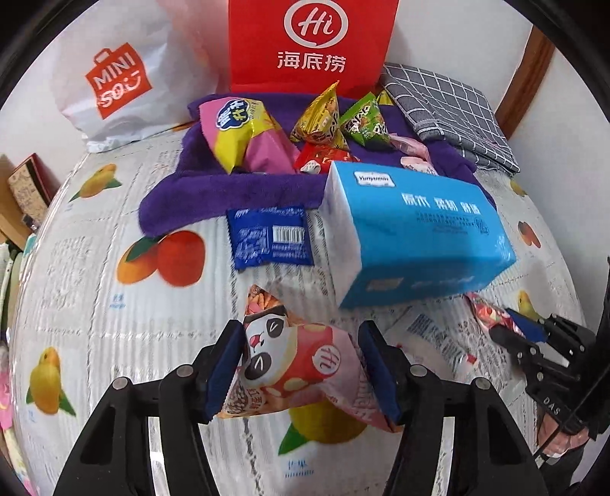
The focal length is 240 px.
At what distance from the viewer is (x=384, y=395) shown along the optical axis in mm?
70

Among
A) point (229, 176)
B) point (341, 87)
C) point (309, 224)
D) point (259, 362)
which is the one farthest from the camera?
point (341, 87)

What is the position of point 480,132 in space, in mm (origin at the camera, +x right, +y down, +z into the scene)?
(367, -271, 314)

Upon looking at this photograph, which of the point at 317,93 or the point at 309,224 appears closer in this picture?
the point at 309,224

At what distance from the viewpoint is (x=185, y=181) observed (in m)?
0.155

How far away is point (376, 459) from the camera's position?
10.3cm

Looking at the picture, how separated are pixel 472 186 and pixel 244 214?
0.673ft

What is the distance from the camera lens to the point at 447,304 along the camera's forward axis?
16.7 cm

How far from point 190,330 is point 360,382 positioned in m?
0.111

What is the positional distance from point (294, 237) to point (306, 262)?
0.021 metres

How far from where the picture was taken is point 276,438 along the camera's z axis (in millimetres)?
109

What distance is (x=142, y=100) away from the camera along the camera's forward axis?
195mm

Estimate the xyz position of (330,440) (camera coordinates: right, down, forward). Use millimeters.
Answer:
(18, 104, 110)

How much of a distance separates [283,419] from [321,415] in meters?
0.022

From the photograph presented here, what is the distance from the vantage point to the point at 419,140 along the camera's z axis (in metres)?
0.274

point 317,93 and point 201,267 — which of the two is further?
point 317,93

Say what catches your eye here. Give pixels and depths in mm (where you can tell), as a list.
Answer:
- red paper bag [310,42]
- puffy panda snack bag [301,362]: 87 mm
- big blue tissue pack [415,236]: 122 mm
- white plastic bag [126,80]

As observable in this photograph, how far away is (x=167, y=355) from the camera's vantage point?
12.8 cm
